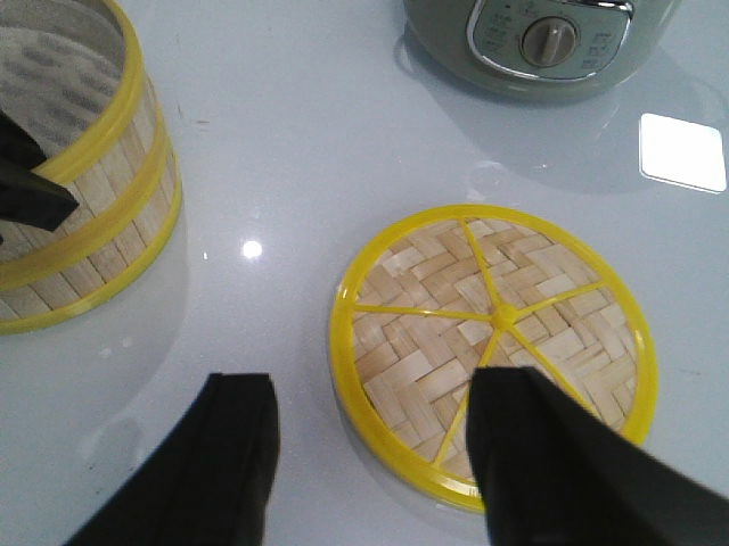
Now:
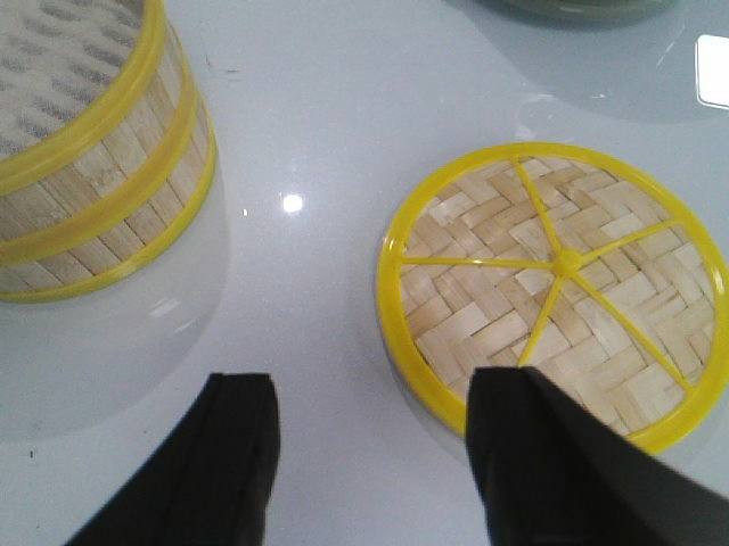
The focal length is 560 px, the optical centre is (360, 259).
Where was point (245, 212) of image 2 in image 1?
[205, 255]
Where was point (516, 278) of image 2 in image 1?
[459, 328]
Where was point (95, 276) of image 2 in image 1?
[52, 311]
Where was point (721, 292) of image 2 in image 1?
[642, 350]
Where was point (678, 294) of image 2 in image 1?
[603, 349]
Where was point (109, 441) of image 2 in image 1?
[53, 477]
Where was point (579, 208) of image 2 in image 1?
[517, 267]
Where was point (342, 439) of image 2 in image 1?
[287, 480]
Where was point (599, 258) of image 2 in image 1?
[534, 313]
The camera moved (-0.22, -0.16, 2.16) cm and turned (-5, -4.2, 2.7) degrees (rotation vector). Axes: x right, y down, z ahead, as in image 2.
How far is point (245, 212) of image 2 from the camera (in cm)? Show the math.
Same point in image 1: (205, 255)
Lens distortion: small
Without the rotation = (205, 255) rotated by (5, 4.2, -2.7) degrees = (247, 213)
Parallax in x = 247 - 245 = 2 px, too small to triangulate
Depth by eye ≈ 39.7 cm
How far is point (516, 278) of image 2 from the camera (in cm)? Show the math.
Same point in image 1: (459, 328)
Lens distortion: small
Without the rotation = (459, 328) rotated by (5, 4.2, -2.7) degrees = (503, 274)
Parallax in x = 503 - 516 = -13 px
Pixels from centre = 503 - 360 = 143 px
Depth = (focal length × move right - pixels from centre × move ahead) / parallax = (560 × (-0.22) - 143 × 2.16) / (-13) = (-123.2 - 308.88) / (-13) = -432.08 / (-13) = 33.2 cm
